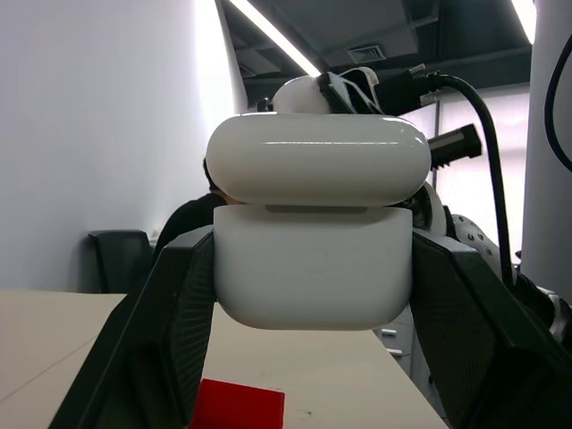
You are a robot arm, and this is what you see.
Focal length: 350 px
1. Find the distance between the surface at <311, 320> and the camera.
8.4 cm
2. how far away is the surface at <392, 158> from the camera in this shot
7.5 cm
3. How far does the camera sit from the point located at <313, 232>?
8.5 cm
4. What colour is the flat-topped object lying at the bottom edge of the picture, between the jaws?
Bright red
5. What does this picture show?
A gripper with dark jaws holds a glossy white rounded object above a pale table in an indoor room, with a red block-like object on the table and robot equipment and cables behind.
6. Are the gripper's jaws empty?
No, there is an object between them.
